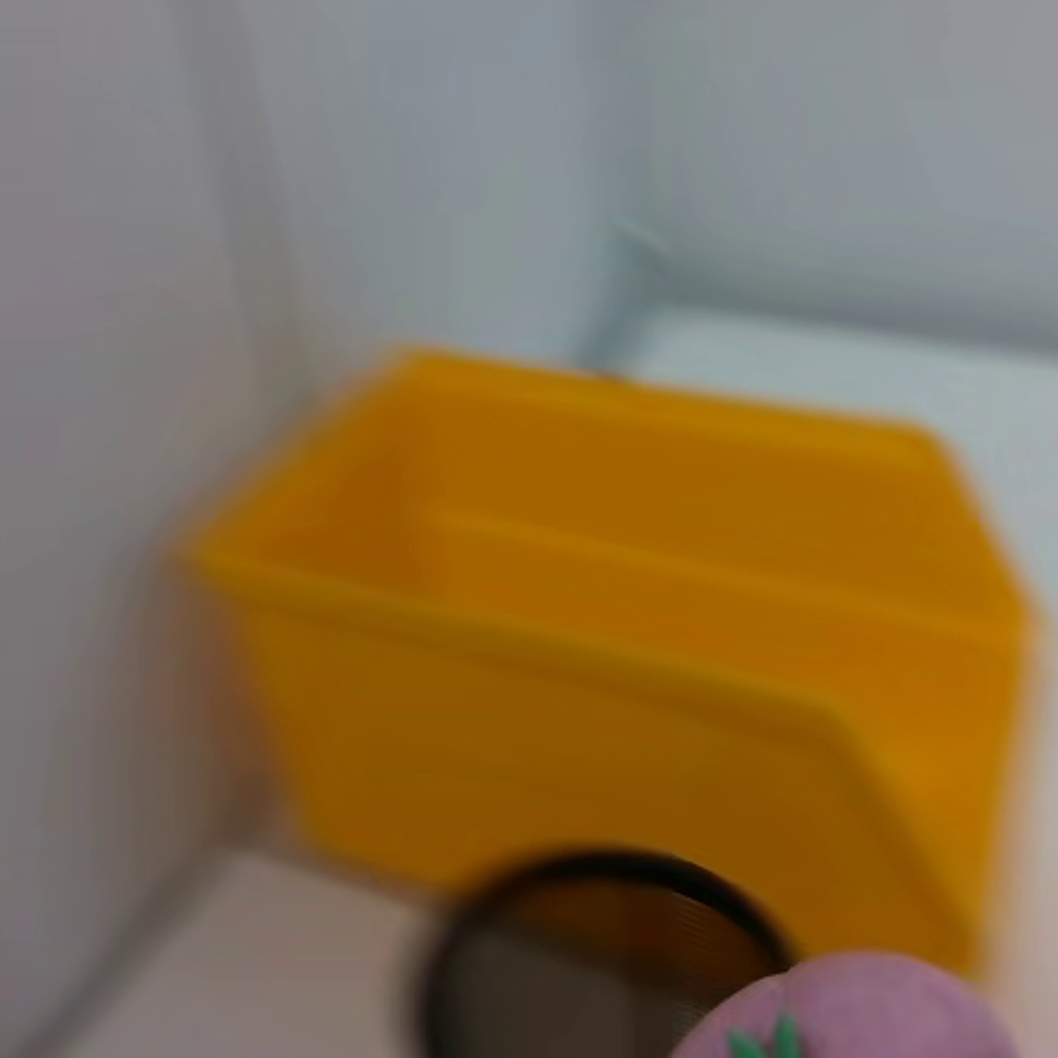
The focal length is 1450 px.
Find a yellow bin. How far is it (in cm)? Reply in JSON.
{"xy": [602, 544], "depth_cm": 49.4}
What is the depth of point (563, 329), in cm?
72.9
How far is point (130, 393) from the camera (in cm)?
42.5
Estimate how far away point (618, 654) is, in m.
0.349
